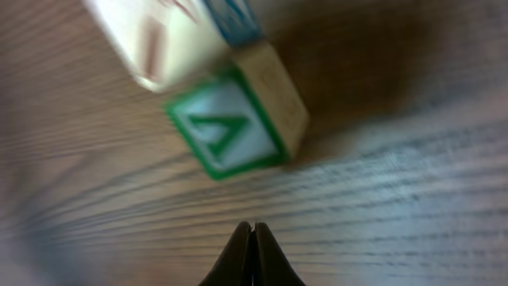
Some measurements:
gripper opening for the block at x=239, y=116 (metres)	0.04
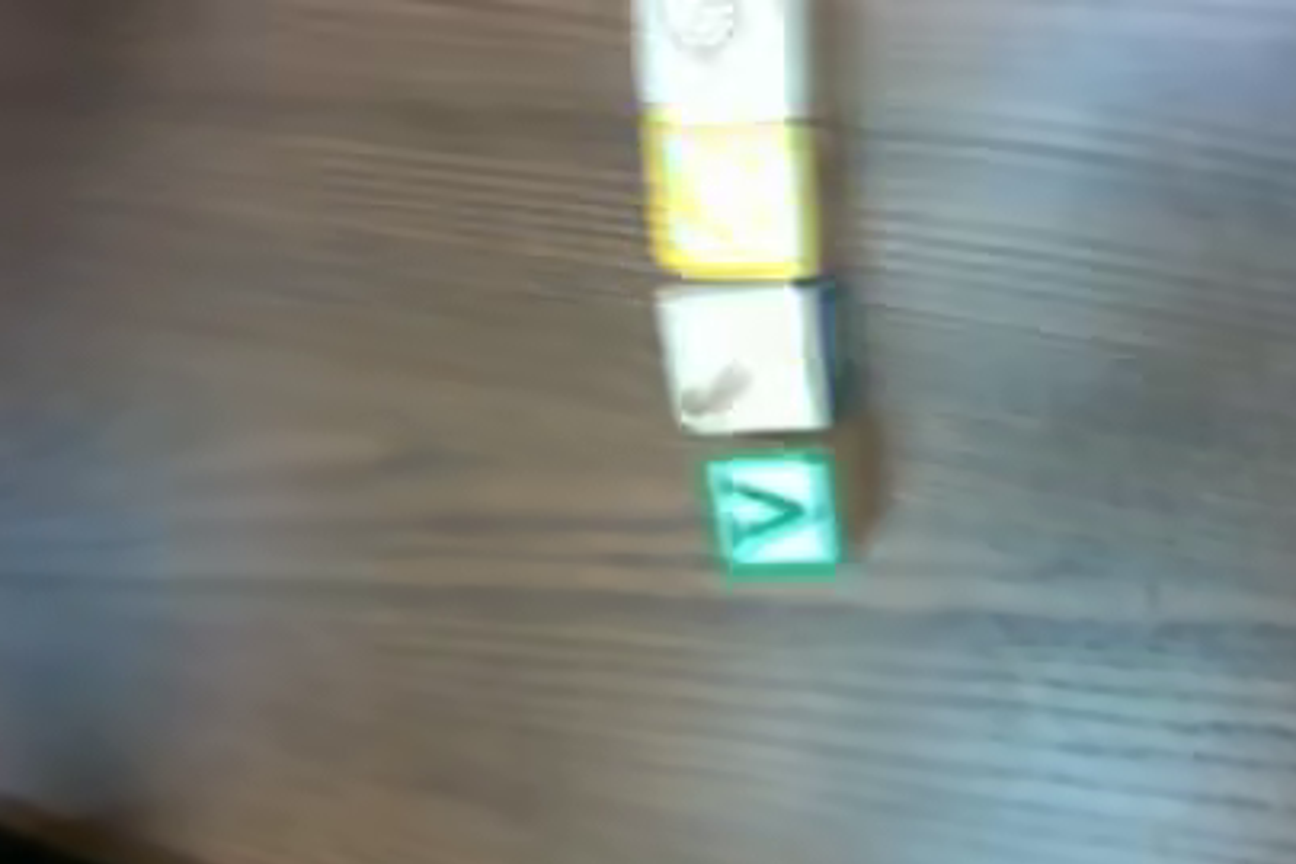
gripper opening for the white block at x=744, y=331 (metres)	0.03
